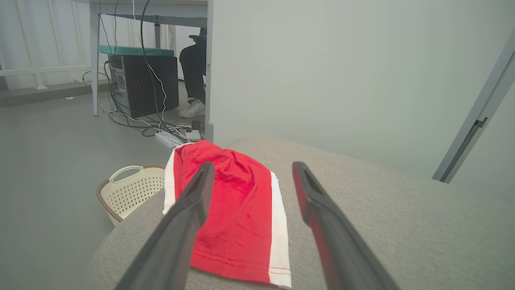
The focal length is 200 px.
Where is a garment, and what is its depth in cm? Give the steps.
Location: (192, 59)
Edges: (192, 97), (193, 45)
Apparent size = sqrt((193 - 192)^2 + (97 - 45)^2) = 52 px
True size ≈ 40.8 cm
Depth = focal length * true size / apparent size = 200 * 40.8 / 52 = 156.9 cm
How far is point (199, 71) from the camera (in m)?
1.546
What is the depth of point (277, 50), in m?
0.769
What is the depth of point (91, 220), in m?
0.740
